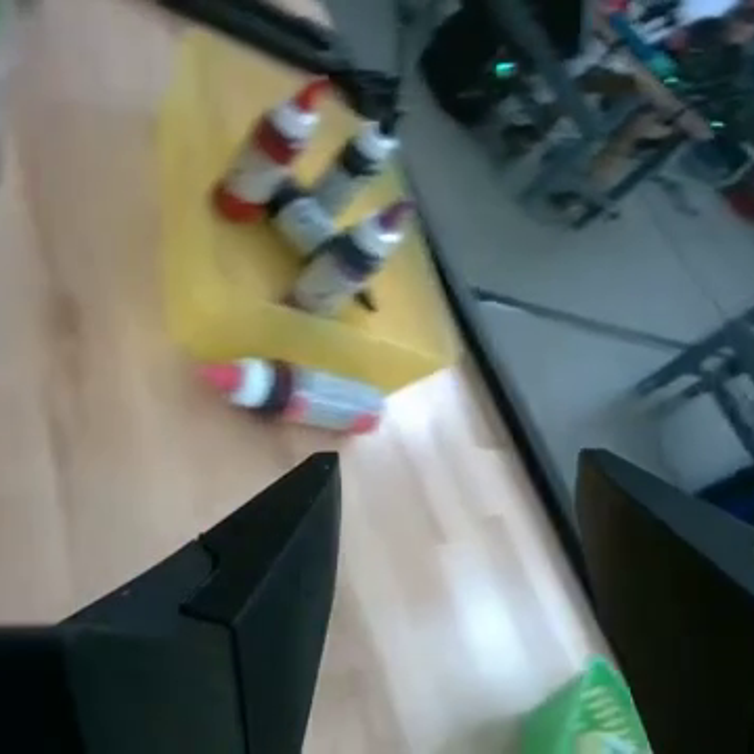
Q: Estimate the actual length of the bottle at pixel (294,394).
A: My estimate is 4.5 inches.
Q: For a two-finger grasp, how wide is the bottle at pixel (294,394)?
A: I'd say 1.2 inches.
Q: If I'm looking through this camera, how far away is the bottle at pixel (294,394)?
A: I'd estimate 15.6 inches.
